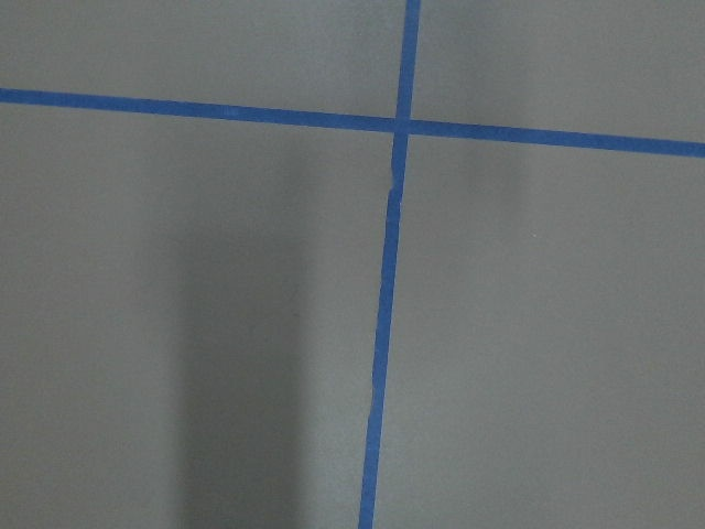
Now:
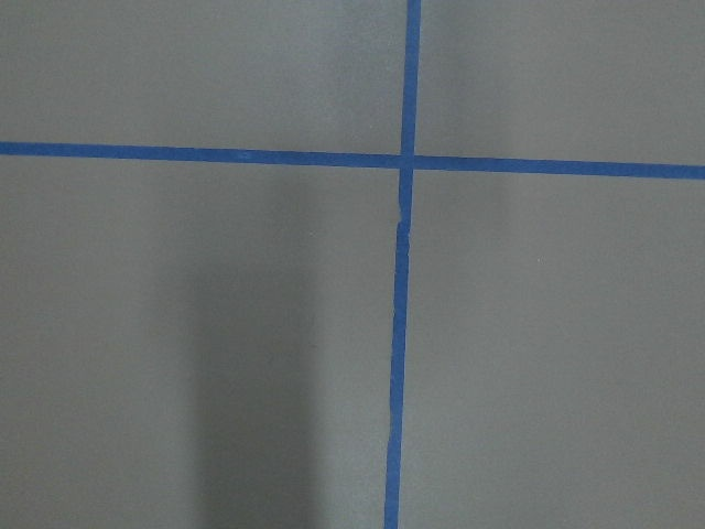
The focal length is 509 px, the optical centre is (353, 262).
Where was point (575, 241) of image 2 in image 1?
[574, 218]
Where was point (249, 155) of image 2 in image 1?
[236, 112]
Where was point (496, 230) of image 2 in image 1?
[492, 203]
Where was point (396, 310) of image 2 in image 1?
[383, 281]
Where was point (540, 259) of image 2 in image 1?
[536, 235]
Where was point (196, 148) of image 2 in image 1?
[181, 102]
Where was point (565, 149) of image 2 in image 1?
[570, 119]
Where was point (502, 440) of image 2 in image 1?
[487, 419]
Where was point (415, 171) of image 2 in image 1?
[410, 136]
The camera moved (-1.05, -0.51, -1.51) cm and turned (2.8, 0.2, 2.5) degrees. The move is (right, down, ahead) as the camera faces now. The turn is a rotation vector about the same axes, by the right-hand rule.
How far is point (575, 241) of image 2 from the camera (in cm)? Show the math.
Same point in image 1: (574, 218)
Lens distortion: small
Without the rotation = (574, 218) rotated by (-2.8, -0.2, -2.5) degrees = (570, 234)
Disparity in y = 234 - 241 = -7 px, too small to triangulate
Estimated depth ≈ 37.1 cm
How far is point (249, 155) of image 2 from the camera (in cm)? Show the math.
Same point in image 1: (236, 112)
Lens distortion: small
Without the rotation = (236, 112) rotated by (-2.8, -0.2, -2.5) degrees = (230, 144)
Disparity in x = 230 - 249 = -19 px
Pixels from centre = 230 - 353 = -123 px
Depth = (focal length × move right - pixels from centre × move ahead) / disparity = (509 × (-1.05) - (-123) × (-1.51)) / (-19) = (-534.45 - 185.73) / (-19) = -720.18 / (-19) = 37.9 cm
